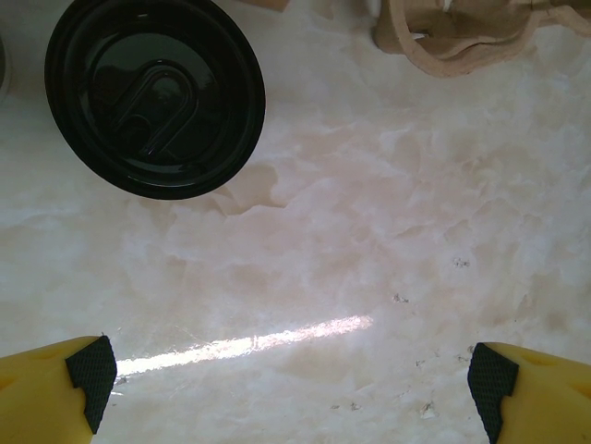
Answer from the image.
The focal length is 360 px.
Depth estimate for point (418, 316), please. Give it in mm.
Roughly 254 millimeters.
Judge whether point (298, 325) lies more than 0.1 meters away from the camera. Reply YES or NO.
YES
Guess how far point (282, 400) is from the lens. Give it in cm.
23.3 centimeters from the camera.
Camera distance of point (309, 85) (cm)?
Estimated at 20.8 centimeters.
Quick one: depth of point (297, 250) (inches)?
Depth: 8.7 inches.
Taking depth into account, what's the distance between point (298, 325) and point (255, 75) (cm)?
Around 14.7 centimeters.
